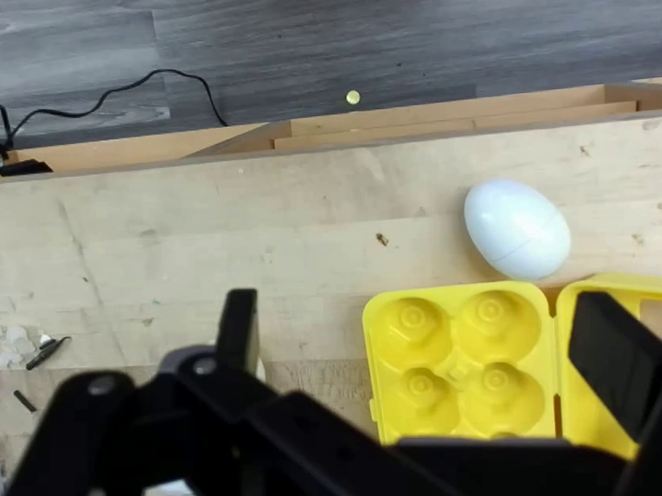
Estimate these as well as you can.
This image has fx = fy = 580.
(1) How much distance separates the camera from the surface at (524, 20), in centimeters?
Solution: Somewhere near 117.9 centimeters.
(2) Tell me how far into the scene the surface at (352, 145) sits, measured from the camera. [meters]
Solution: I'd say 0.350 meters.
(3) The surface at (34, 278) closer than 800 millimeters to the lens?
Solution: yes
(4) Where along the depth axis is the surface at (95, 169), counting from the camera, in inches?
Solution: Estimated at 14.9 inches.
